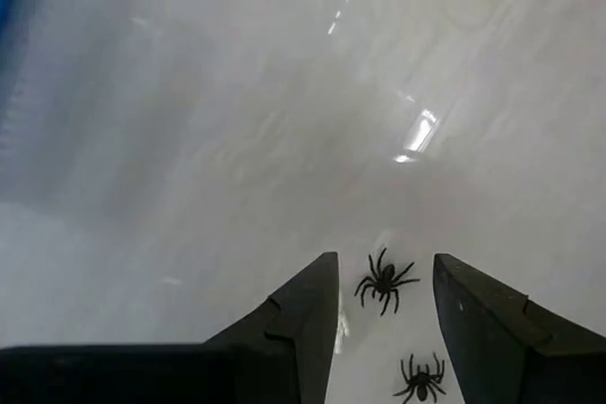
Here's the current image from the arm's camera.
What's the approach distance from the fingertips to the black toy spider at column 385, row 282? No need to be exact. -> ~7 cm
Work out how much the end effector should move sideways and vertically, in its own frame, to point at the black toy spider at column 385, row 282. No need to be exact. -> right 1 cm; down 5 cm
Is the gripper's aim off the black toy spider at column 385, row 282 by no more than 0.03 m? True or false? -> false
